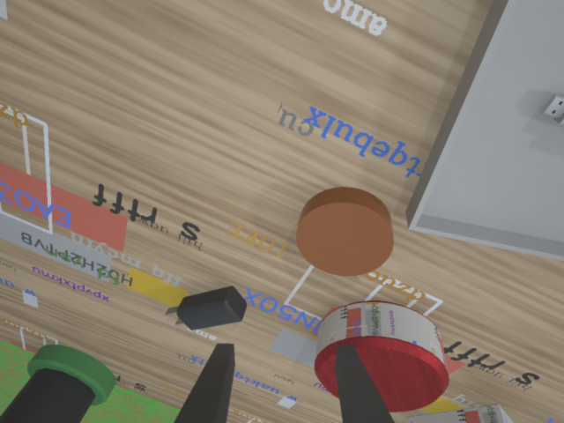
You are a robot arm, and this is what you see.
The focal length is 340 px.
What is the forward (approach-axis) distance from the jaw tips to the charger at x=210, y=308?
about 11.9 centimeters
Current distance from fingertips to the cap?
about 9.2 centimeters
Report the depth value at the can.
about 20.2 centimeters
Gripper needs to face pixel x=117, y=154. What's the shift across and up/down?
left by 9.7 centimeters, then up by 3.5 centimeters
How far is pixel x=298, y=259 displaced sideways from the gripper fingers?
right by 0.8 centimeters
